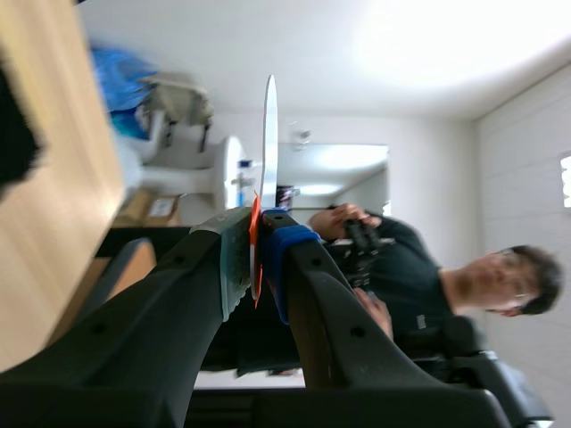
In three-dimensional space, how far apart are point (x=459, y=178) and point (x=413, y=209)?
[1] 0.4 m [2] 0.8 m
1
In three-dimensional space, how far apart are point (x=421, y=86) and point (x=270, y=234)?
[1] 1.1 m [2] 2.2 m [3] 0.6 m
2
In three-dimensional space, how far apart are point (x=230, y=191) and point (x=495, y=182)?
[1] 1.8 m [2] 0.9 m
1
What's the z-distance of point (x=495, y=182) from the camera?
[1] 1.2 m [2] 2.3 m
2
Depth estimate for point (x=421, y=86), please.
[1] 1.5 m [2] 2.1 m
2
Can you tell how far point (x=459, y=178) is from the camera?
[1] 2.5 m [2] 4.1 m [3] 1.6 m
1
From where this photo was taken, how far away is point (x=230, y=191)?
[1] 4.3 m [2] 2.3 m
2
Which of point (x=270, y=234) and point (x=314, y=325) is at the front, depth-wise?
[1] point (x=314, y=325) [2] point (x=270, y=234)
1
